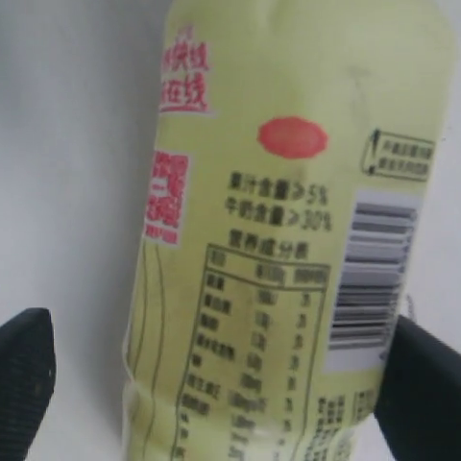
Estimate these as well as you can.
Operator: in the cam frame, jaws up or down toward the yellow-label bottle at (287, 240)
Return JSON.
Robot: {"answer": "up"}
